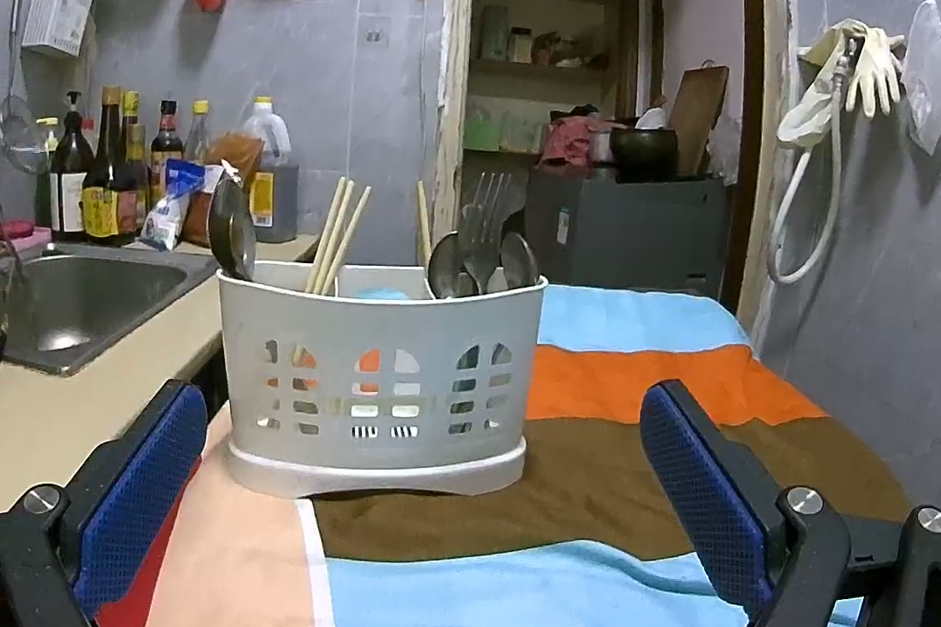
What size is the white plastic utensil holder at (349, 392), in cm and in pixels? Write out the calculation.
True size ≈ 17.3 cm
Opposite edges: (227, 377), (527, 390)
Size in the image = √((527 − 227)² + (390 − 377)²) = 300 px
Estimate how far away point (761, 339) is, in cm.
102.5
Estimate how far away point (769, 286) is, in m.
0.999
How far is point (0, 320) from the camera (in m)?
0.373
